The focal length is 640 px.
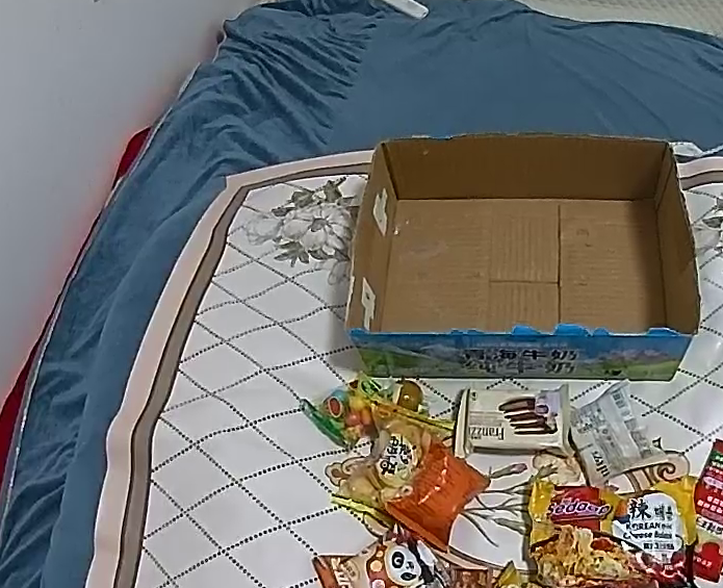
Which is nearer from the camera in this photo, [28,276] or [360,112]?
[28,276]

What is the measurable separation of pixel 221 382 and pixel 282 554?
19.6cm

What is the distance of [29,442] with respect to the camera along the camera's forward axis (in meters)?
0.861

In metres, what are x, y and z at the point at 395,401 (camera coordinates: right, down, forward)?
(0.035, 0.110, 0.648)

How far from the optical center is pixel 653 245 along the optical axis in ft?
2.273

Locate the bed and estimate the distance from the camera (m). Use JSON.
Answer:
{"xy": [532, 50], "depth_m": 1.416}

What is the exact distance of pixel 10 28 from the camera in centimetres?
85.1

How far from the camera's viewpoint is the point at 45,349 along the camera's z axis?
975mm

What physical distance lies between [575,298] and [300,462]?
346 millimetres

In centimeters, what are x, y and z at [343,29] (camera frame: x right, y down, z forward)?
(-6.8, -67.3, 152.7)

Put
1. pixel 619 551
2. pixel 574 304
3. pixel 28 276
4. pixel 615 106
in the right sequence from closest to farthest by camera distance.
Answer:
pixel 619 551
pixel 574 304
pixel 28 276
pixel 615 106

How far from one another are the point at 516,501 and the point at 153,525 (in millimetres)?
355

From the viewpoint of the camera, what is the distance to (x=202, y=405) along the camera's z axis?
0.636 m

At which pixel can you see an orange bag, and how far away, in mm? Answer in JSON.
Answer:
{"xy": [438, 487], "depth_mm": 573}

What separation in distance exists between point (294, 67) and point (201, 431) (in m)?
1.017

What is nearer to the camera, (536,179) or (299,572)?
(299,572)

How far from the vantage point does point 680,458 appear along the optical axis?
0.552m

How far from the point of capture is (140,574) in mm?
537

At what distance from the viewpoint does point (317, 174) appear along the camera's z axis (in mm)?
838

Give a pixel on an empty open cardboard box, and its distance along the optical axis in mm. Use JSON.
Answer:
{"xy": [526, 258], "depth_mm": 721}

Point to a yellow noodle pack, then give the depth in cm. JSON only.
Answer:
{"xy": [610, 534], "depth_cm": 52.9}

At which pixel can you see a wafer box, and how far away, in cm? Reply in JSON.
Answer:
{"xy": [516, 419], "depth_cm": 62.6}
